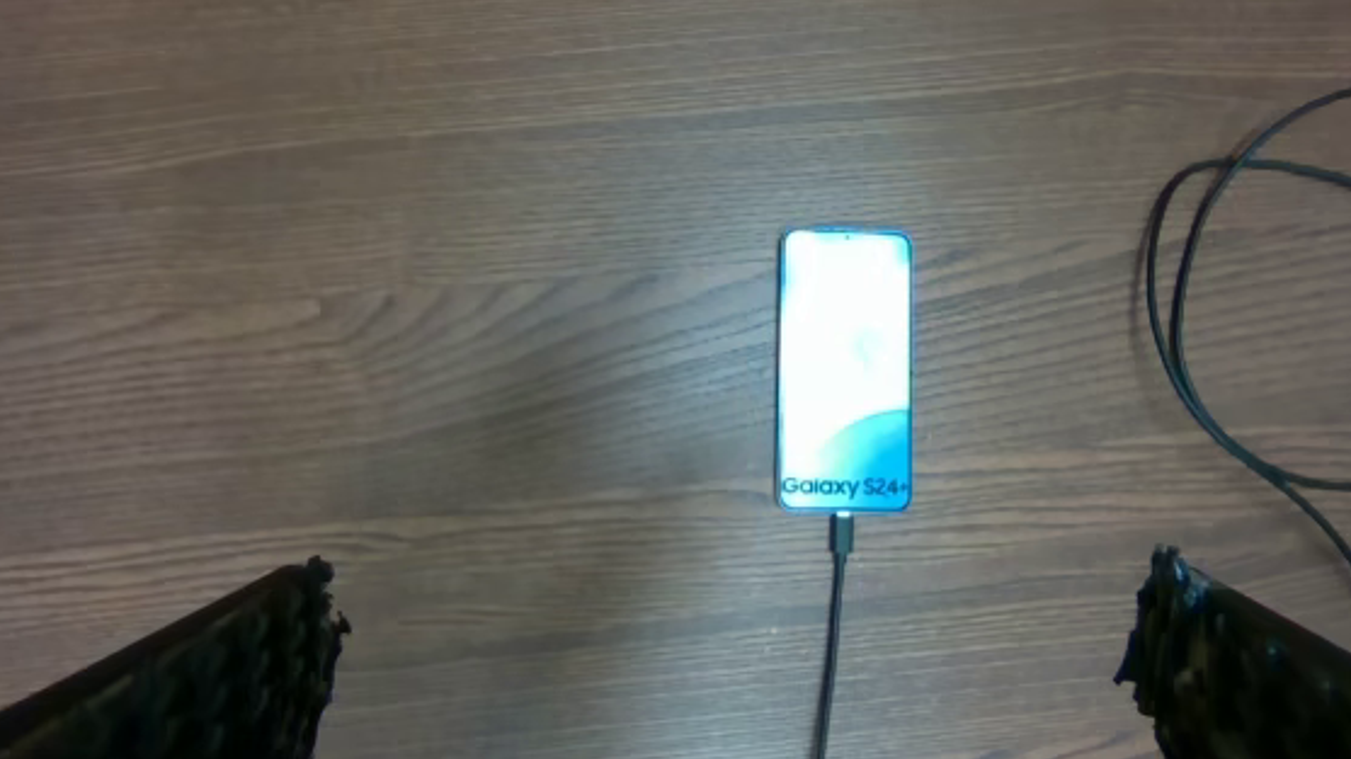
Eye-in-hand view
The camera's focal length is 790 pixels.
[request] I need the width of the phone. Measure in inches. A rough figure will do. Format: JSON
[reply] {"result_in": 3}
[request] how big is the phone lengthwise
Measure in inches. A rough figure will do. Format: JSON
[reply] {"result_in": 6}
